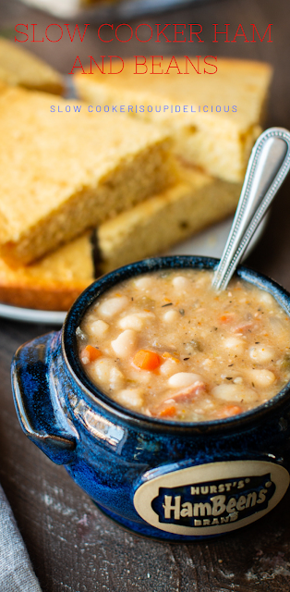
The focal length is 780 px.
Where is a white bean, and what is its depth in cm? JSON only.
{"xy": [234, 393], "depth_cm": 30.1}
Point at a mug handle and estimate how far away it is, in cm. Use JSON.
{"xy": [42, 400], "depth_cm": 32.5}
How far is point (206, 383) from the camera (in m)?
0.309
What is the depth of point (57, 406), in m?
0.320
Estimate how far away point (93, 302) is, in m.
0.346
